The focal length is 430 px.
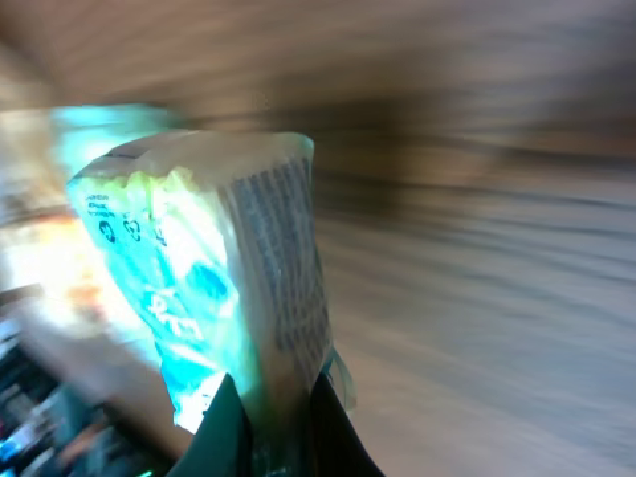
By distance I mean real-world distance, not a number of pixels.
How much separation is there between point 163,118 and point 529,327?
13.3cm

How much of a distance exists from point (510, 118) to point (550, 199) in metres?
0.019

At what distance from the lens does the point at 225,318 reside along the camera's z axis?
7.2 cm

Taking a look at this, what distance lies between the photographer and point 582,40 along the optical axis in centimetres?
7.5

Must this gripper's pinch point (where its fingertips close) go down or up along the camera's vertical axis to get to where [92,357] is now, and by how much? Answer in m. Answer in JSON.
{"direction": "down", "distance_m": 0.094}

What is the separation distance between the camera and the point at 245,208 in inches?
2.76

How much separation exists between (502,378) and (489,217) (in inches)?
2.02

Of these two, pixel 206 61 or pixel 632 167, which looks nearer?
pixel 632 167

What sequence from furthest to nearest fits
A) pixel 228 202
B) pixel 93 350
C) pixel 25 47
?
1. pixel 93 350
2. pixel 25 47
3. pixel 228 202

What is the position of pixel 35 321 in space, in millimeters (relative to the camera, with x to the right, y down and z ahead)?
(-388, 114, 563)

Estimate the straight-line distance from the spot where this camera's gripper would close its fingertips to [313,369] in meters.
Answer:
0.016

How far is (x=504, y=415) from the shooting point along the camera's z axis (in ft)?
0.433

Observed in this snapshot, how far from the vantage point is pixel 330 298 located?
152 mm

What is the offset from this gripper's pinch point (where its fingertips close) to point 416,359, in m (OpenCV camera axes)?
(0.038, 0.005, 0.047)

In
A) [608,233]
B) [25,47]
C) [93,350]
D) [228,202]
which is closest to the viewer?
[228,202]

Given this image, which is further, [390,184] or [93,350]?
[93,350]

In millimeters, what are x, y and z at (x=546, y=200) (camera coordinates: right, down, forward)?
(48, -8, 93)

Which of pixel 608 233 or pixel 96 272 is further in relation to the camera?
pixel 96 272

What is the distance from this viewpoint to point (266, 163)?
7.5 cm

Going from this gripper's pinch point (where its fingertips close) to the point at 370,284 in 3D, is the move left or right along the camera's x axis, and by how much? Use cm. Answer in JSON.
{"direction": "right", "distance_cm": 2.3}

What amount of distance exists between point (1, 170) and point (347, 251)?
188 millimetres

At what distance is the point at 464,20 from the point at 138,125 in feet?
0.376

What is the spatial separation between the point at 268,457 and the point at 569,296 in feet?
0.245

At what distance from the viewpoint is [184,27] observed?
126 millimetres

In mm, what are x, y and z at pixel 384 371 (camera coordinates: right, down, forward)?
(24, 47, 155)

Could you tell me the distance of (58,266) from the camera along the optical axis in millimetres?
222

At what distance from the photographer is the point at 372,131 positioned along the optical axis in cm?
10.8
